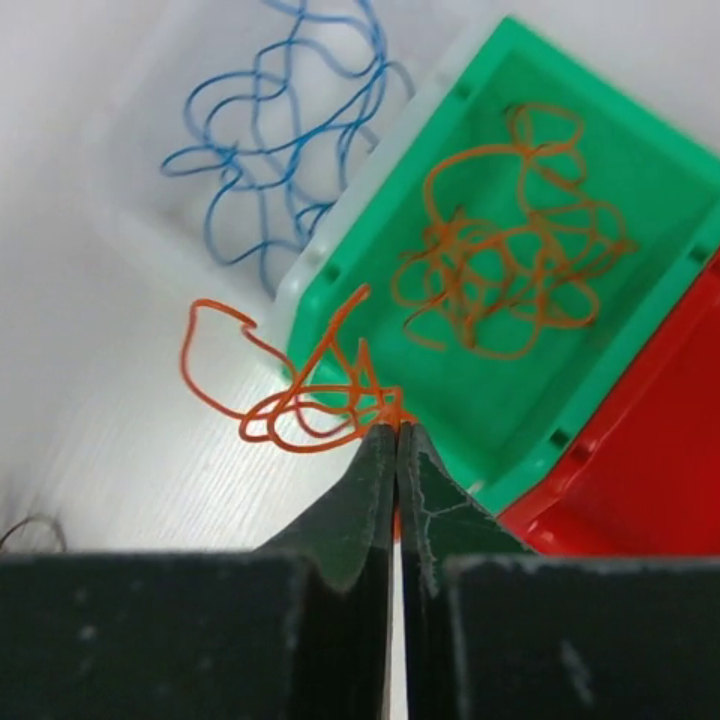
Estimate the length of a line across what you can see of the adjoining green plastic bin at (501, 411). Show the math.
Real size ≈ 11.9 cm
Opposite edges: (391, 172), (634, 354)
Size in pixels = √((634 − 391)² + (354 − 172)²) = 304 px
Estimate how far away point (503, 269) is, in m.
0.329
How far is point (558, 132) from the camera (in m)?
0.291
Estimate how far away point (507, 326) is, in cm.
33.0
